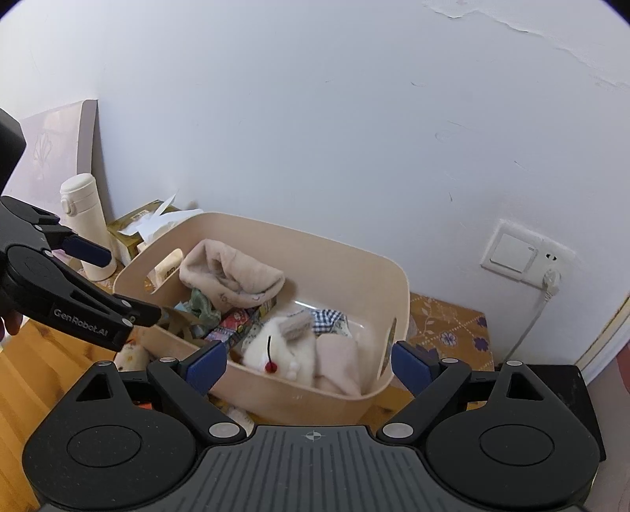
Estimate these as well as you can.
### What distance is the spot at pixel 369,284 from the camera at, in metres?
0.366 m

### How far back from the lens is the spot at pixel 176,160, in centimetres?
45.0 cm

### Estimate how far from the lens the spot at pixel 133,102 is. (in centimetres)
39.2 cm

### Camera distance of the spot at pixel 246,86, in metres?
0.353 m

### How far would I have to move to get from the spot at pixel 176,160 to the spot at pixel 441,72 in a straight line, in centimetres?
44.7 cm

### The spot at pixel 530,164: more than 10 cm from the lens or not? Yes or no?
Yes

